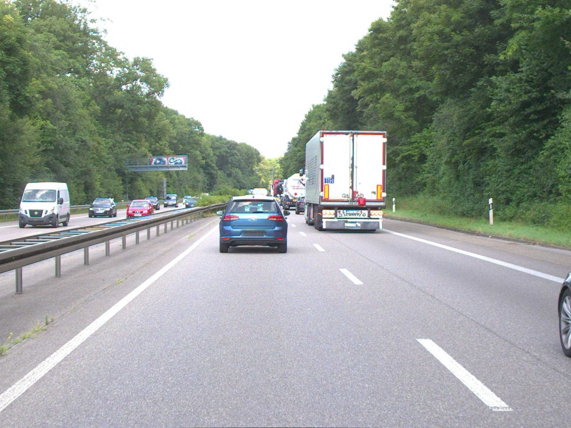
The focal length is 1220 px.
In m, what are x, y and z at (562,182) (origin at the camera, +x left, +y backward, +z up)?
(-10.83, -47.95, 1.24)

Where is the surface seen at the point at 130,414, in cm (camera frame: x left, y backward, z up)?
(106, -834, -136)

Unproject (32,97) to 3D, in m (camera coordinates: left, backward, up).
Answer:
(15.31, -73.81, 7.00)

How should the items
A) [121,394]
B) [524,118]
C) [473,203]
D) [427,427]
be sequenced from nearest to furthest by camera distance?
[427,427] → [121,394] → [524,118] → [473,203]

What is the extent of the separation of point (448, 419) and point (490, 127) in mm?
50288

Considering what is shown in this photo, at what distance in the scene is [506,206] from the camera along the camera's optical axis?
57.5 m

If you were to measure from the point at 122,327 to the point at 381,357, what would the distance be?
3.48 meters

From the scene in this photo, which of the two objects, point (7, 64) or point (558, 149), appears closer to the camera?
point (558, 149)

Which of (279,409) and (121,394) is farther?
(121,394)

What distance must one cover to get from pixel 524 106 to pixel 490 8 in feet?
24.8

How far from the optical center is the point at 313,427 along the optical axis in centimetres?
792

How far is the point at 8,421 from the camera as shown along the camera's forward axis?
8.07 meters

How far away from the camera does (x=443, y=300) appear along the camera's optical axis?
680 inches

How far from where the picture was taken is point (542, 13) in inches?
1768

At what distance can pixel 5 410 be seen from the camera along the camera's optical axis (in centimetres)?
841

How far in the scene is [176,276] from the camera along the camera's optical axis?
21.5 meters

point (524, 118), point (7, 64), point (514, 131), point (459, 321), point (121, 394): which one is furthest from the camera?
point (7, 64)

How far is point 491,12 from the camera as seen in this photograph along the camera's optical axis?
57.5 m

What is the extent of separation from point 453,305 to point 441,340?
13.5 feet

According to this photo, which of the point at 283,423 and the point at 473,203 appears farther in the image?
the point at 473,203

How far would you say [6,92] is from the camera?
70466 mm

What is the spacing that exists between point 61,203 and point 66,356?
5550cm

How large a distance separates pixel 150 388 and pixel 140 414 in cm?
107
